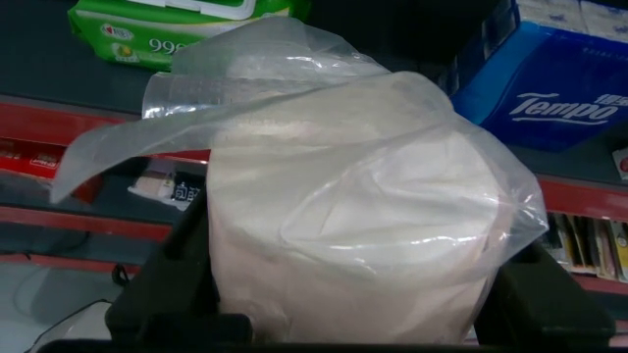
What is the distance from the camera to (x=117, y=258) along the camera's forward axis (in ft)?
3.255

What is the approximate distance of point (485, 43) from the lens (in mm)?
270

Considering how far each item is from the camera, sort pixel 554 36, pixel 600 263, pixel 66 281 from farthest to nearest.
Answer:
pixel 66 281 > pixel 600 263 > pixel 554 36

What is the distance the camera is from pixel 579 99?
28.6cm

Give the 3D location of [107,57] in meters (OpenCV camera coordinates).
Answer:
(-0.205, -0.118, 0.328)

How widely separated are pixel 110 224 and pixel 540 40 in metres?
0.791

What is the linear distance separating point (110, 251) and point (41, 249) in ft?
0.645

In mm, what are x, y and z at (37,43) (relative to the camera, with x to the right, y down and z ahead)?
(-285, -136, 339)

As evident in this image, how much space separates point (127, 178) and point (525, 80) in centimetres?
73.9

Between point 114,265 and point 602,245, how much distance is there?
4.479ft

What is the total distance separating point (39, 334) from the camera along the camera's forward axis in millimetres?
999

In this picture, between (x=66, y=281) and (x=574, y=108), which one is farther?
(x=66, y=281)

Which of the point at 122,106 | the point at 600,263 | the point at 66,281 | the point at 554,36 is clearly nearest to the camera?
the point at 554,36

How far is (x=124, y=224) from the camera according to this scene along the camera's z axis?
0.696m

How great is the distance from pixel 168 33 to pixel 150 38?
21 millimetres

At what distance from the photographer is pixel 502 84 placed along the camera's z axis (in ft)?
0.912

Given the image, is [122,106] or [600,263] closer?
[122,106]

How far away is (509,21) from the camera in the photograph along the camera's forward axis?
241 mm

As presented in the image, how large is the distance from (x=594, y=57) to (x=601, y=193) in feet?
0.645

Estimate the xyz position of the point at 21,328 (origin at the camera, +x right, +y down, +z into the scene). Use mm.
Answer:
(-899, 484, 1010)

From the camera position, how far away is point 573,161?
36.9cm

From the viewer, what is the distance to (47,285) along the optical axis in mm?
1049

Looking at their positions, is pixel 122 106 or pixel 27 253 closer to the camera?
pixel 122 106
